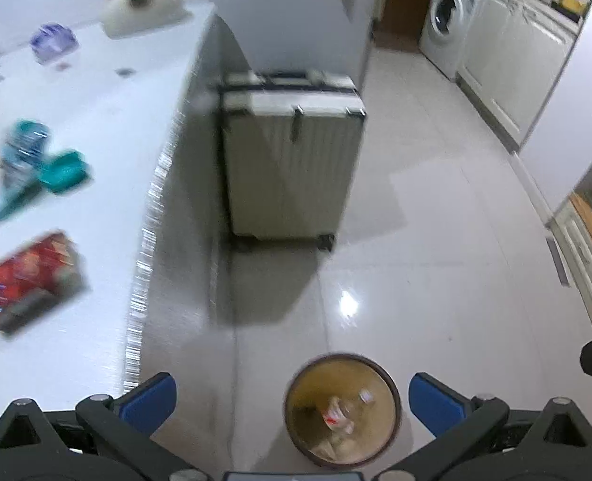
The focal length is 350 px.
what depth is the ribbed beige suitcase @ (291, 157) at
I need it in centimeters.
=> Roughly 88.1 centimeters.
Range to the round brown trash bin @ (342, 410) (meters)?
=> About 0.751 meters from the camera.
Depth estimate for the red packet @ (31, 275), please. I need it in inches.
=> 8.3 inches.
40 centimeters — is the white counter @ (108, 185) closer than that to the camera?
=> Yes.
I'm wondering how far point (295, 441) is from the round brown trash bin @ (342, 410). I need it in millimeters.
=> Looks like 188 millimeters.
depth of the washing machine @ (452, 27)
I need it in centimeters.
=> Roughly 201.1 centimeters from the viewpoint.
